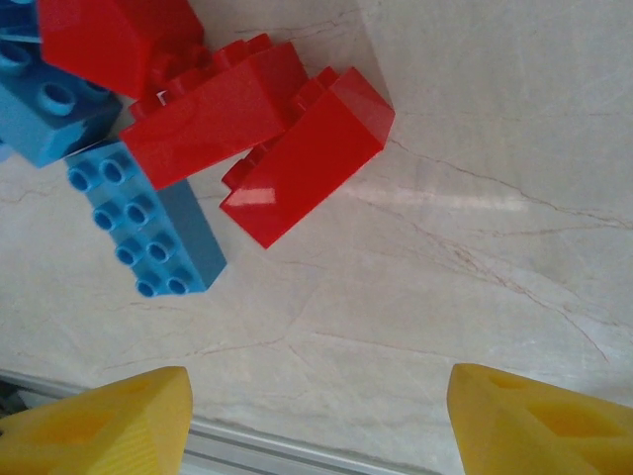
Q1. Does nudging the red lego at pixel x=293, y=172 toward the right edge of the picture mean closing in on the blue brick at pixel x=163, y=237 sideways?
A1. no

Q2. If a cloth were dragged sideways across the view toward the right, which would be the final one it met, the red lego at pixel x=293, y=172 or the blue brick at pixel x=163, y=237?
A2. the red lego

